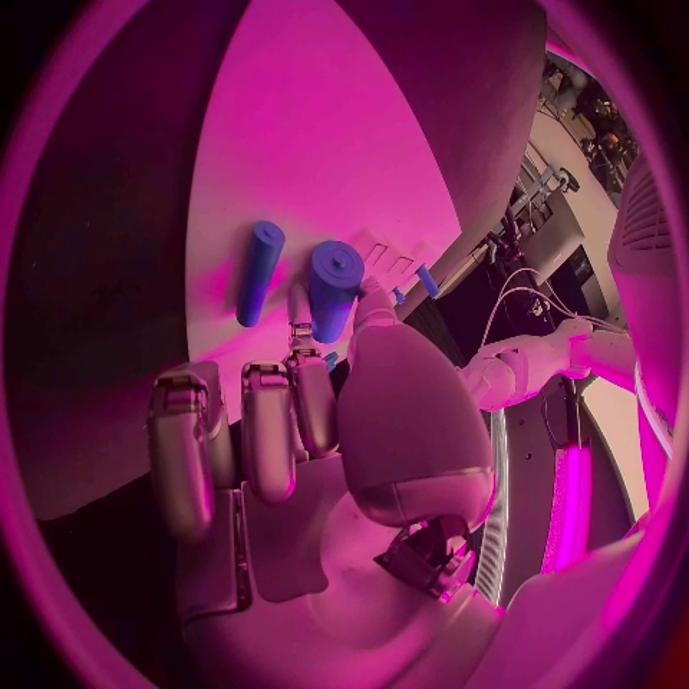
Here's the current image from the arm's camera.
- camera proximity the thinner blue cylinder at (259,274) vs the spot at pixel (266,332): The thinner blue cylinder at (259,274)
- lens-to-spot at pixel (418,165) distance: 105 millimeters
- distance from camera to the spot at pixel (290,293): 126 millimeters
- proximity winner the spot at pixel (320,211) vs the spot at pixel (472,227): The spot at pixel (320,211)
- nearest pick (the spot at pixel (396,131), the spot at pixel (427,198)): The spot at pixel (396,131)
